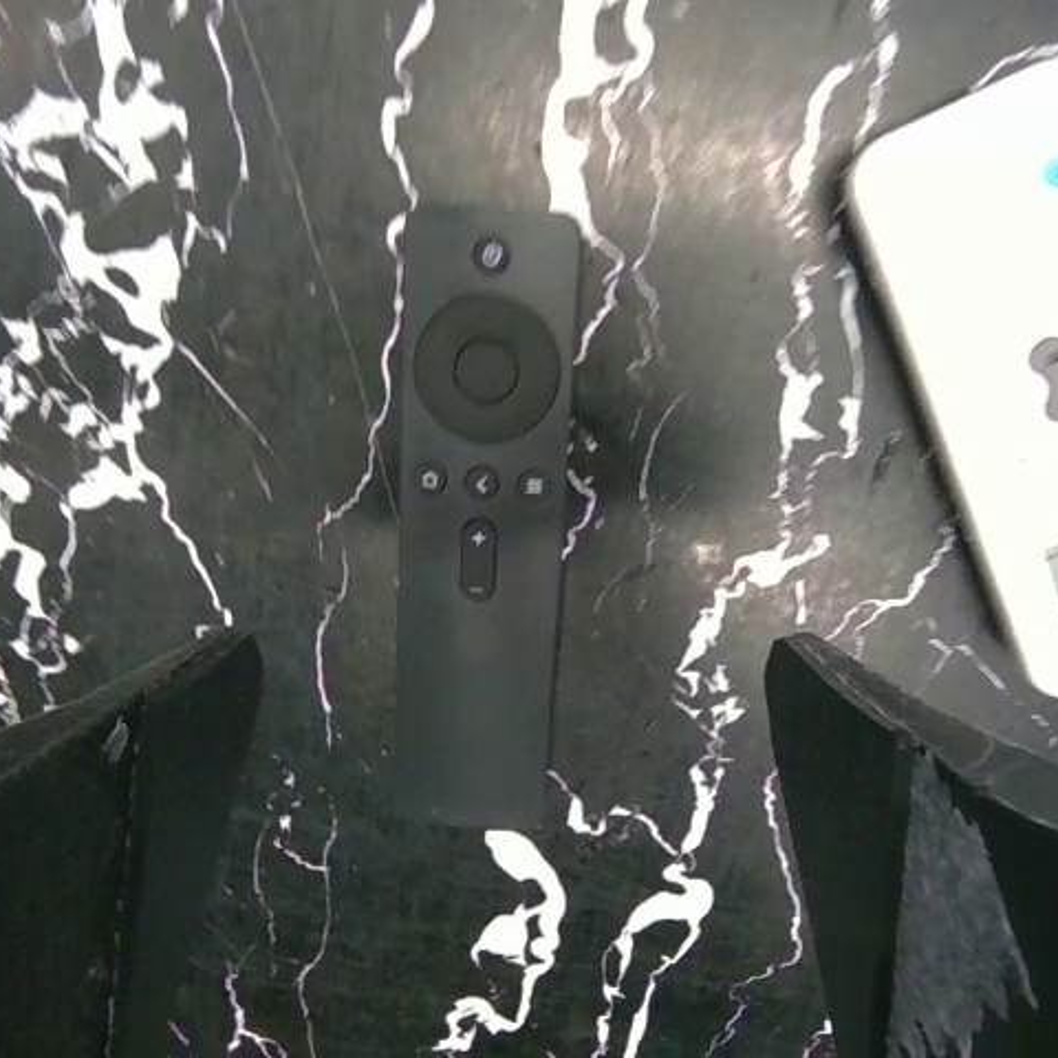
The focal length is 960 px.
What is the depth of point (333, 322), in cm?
22.1
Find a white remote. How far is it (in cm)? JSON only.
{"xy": [992, 203], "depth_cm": 18.7}
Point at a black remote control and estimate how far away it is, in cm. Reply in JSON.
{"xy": [494, 263], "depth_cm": 20.7}
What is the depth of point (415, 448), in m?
0.22
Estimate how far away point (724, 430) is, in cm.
22.4
